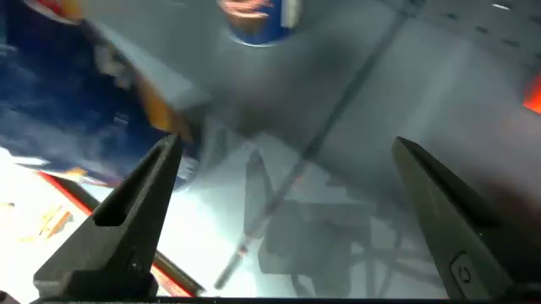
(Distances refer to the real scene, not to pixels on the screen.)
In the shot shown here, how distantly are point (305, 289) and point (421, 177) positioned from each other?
134 millimetres

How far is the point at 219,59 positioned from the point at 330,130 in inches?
4.85

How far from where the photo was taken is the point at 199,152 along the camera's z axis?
23.1 centimetres

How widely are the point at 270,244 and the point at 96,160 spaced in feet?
0.425

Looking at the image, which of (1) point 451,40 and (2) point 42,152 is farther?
(1) point 451,40

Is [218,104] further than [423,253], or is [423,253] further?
[218,104]

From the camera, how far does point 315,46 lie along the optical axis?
265 millimetres

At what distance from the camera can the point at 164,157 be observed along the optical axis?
0.102m

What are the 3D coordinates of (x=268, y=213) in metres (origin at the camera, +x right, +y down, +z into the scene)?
(-0.001, 0.048, 0.213)

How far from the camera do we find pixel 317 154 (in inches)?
9.00

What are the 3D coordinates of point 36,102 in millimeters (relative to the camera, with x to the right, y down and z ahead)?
(-79, -17, 95)

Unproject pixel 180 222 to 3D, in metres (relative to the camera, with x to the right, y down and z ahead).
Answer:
(-0.068, 0.055, 0.212)

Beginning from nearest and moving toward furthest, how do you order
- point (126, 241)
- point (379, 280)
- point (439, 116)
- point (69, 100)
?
1. point (126, 241)
2. point (69, 100)
3. point (379, 280)
4. point (439, 116)

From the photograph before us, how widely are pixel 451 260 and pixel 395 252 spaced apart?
132mm

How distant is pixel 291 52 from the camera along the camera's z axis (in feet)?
0.863

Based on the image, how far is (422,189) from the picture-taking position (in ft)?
0.322

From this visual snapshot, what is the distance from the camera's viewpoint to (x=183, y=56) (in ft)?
0.870

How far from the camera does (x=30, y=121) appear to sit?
9.6 cm

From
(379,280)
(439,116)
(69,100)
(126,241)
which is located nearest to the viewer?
(126,241)

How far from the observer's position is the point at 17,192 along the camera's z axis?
225mm

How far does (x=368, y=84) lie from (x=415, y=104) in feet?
0.144

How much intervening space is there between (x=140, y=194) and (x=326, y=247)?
156 mm
